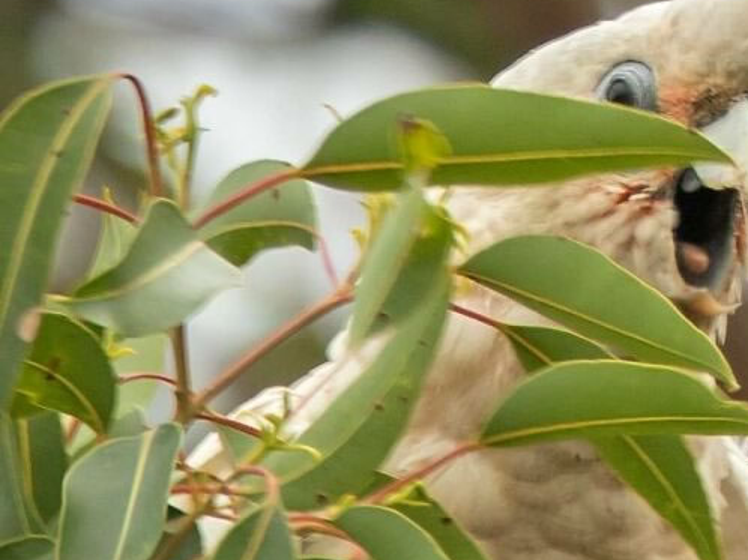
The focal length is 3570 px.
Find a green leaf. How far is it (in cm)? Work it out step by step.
Position in the image: (499, 141)
Endpoints: (322, 144), (712, 144)
Apparent size = 712 - 322 = 390 px
Physical size ≈ 8.2 cm
Depth = focal length · physical size / apparent size = 3570 · 8.2 / 390 = 75.1 cm
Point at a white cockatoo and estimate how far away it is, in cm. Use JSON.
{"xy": [594, 544], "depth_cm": 99.8}
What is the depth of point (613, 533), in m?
0.999
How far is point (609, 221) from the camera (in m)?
0.991
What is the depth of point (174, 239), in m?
0.745
